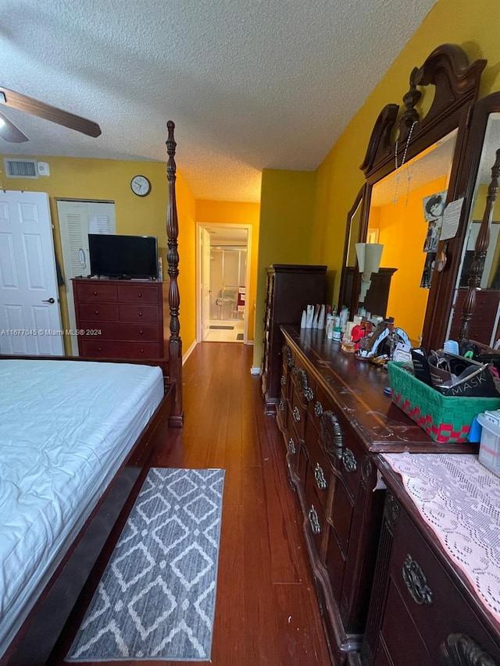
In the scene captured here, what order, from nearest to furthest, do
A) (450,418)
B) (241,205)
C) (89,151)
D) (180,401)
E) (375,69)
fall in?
(450,418) < (375,69) < (180,401) < (89,151) < (241,205)

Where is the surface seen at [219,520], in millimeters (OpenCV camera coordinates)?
(-170, 1031, 1491)

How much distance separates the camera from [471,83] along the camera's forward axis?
0.95m

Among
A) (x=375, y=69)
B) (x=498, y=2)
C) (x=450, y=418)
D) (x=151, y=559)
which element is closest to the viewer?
(x=450, y=418)

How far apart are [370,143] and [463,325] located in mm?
1263

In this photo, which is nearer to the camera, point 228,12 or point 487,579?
point 487,579

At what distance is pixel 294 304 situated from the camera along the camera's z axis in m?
2.52

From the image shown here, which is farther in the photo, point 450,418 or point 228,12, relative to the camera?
point 228,12

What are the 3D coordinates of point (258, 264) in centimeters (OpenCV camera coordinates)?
(11, -87, 345)

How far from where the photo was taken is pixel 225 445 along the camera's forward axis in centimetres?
216

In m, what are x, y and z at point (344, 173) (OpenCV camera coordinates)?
(0.79, -1.33, 2.27)

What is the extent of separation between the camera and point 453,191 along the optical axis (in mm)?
1025

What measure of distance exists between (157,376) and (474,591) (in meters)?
1.81

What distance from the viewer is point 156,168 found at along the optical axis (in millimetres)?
3191

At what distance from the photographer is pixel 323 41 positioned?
55.9 inches

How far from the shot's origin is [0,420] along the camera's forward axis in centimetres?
125

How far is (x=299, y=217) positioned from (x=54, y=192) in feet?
9.63

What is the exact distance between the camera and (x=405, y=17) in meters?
1.27

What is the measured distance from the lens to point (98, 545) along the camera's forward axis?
1118 mm

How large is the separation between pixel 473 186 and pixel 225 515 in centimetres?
189

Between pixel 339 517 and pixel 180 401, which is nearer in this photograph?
pixel 339 517

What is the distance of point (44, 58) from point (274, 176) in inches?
85.8

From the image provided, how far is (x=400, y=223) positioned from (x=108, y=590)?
2165mm
